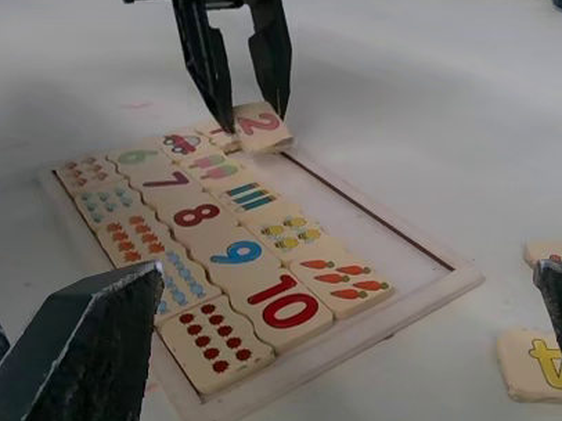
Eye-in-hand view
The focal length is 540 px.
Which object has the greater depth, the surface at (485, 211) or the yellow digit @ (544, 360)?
the surface at (485, 211)
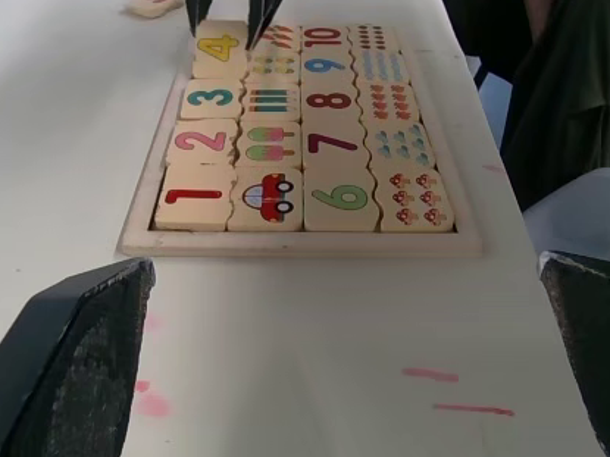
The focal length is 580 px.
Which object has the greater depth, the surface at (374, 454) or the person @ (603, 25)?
the person @ (603, 25)
